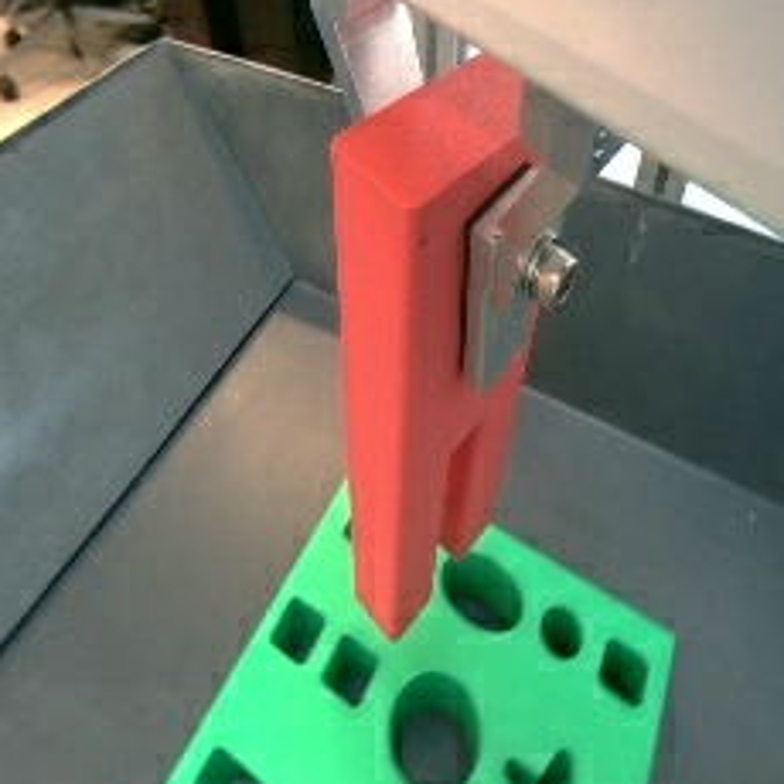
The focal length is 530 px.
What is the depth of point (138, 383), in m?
0.447
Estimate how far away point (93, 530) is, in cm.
40.9
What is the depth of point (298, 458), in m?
0.450
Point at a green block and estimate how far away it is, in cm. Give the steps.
Position in the image: (553, 686)
Endpoints: (231, 675), (653, 755)
Span in pixels = √((653 − 231)² + (755 − 675)²) = 430 px
Real span ≈ 24.4 cm
Depth = focal length × real span / span in pixels = 530 × 24.4 / 430 = 30.1 cm
